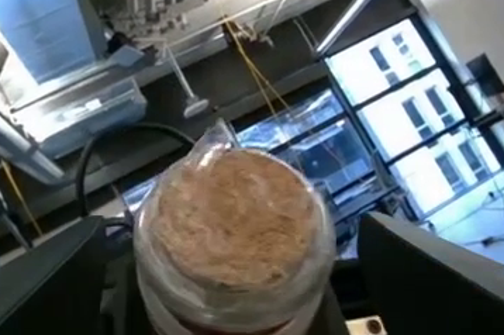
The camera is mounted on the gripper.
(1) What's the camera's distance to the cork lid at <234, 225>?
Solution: 90 mm.
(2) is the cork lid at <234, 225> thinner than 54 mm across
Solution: Yes.
